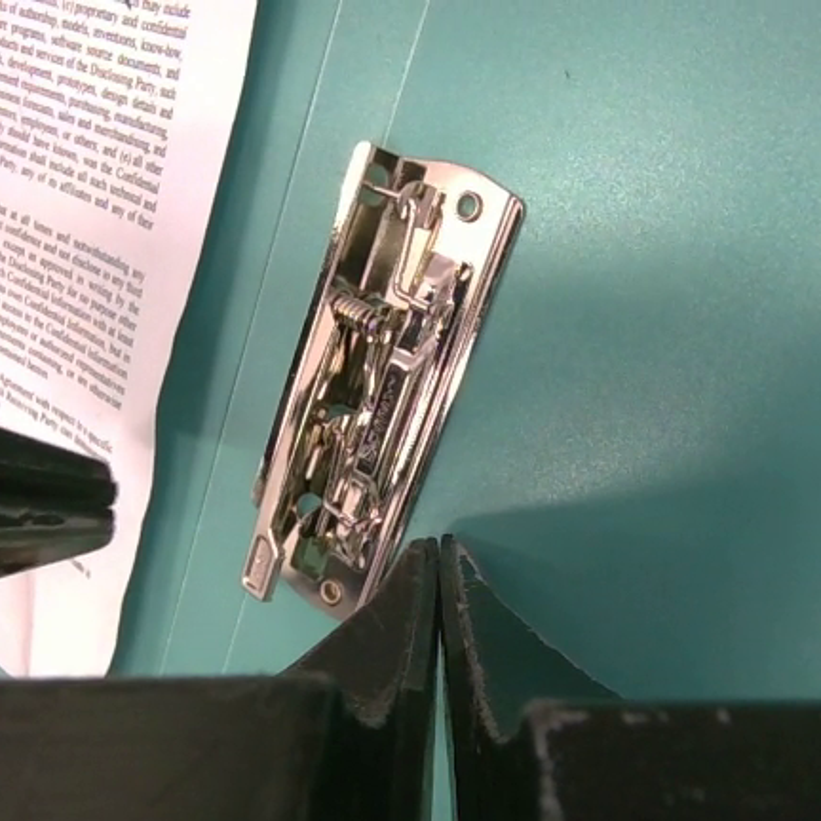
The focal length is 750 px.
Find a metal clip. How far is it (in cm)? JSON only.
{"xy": [424, 229], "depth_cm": 14.4}
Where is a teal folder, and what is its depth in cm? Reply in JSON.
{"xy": [738, 460], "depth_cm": 12.1}
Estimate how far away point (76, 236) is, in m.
0.198
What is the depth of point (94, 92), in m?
0.187
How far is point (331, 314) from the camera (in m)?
0.152
